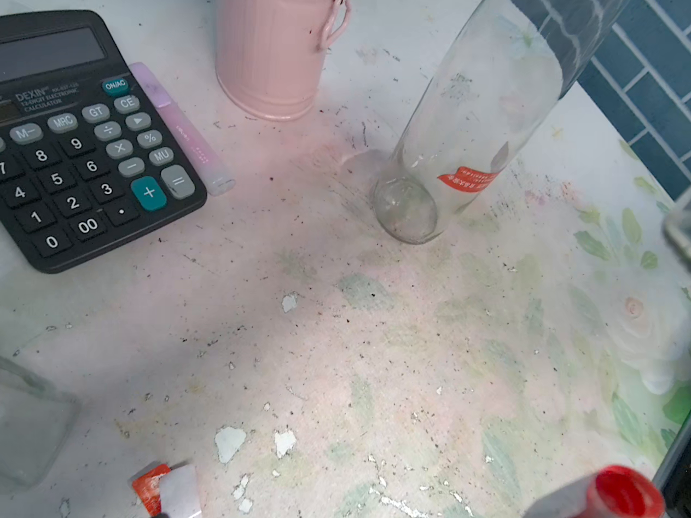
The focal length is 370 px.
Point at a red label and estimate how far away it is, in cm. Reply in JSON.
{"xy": [467, 180], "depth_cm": 25.4}
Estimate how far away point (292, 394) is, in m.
0.259
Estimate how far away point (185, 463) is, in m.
0.225
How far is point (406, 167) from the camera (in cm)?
27.3
